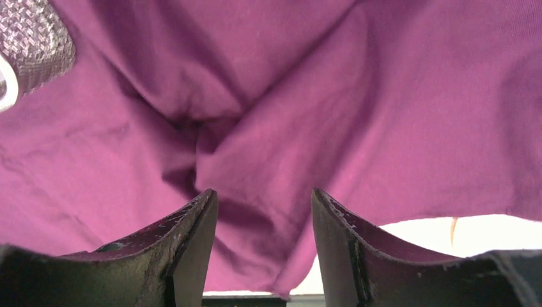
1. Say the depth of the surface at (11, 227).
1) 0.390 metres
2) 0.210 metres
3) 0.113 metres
1
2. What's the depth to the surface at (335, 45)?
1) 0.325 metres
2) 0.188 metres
2
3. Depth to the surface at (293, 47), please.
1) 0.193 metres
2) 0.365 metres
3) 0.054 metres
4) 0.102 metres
1
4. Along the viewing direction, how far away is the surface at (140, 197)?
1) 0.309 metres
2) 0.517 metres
1
